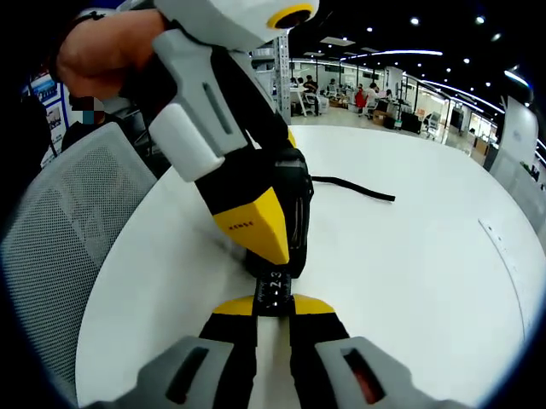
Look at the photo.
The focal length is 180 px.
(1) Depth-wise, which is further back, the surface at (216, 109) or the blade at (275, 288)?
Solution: The blade at (275, 288) is deeper.
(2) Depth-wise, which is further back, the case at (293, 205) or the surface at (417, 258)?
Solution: The surface at (417, 258) is deeper.
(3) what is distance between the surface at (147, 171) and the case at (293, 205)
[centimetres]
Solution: Around 31.2 centimetres, point to point.
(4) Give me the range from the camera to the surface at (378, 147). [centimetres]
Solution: Somewhere near 36.3 centimetres.
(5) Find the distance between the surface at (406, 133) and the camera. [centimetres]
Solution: Its depth is about 323.3 centimetres.
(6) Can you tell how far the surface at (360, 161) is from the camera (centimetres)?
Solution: Roughly 30.0 centimetres.
